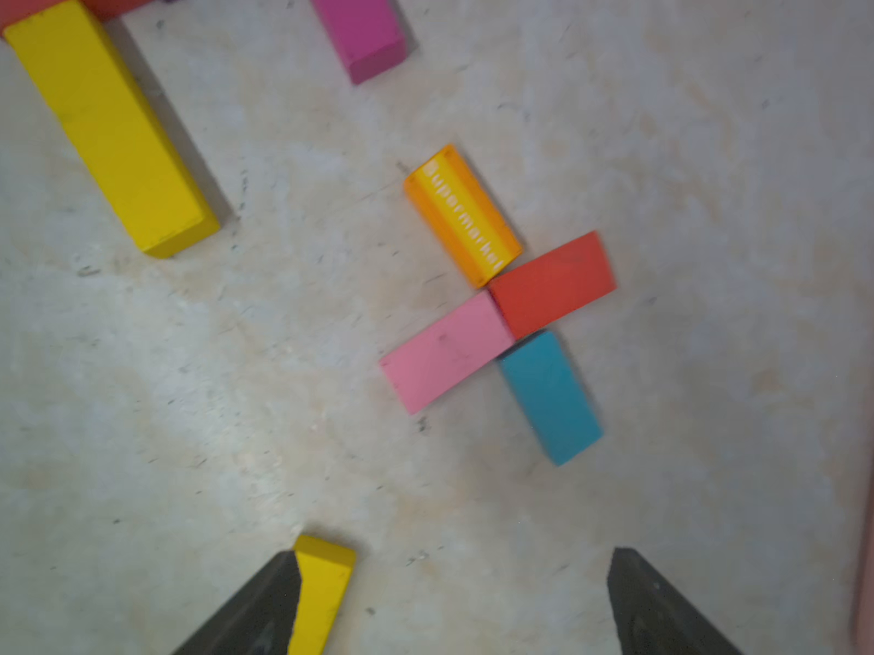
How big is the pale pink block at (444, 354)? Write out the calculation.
Actual size: about 5.9 cm
Endpoints: (394, 389), (501, 316)
Size in the image = sqrt((501 - 394)^2 + (389 - 316)^2) = 130 px
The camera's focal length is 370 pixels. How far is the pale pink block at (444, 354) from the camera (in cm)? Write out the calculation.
Distance = focal length * actual size / size in the image = 370 * 5.9 / 130 = 16.8 cm
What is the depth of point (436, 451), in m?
0.19
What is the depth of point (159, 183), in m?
0.15
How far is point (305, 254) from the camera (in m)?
0.17
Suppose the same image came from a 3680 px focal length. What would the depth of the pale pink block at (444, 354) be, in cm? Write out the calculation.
Distance = focal length * actual size / size in the image = 3680 * 5.9 / 130 = 167.0 cm
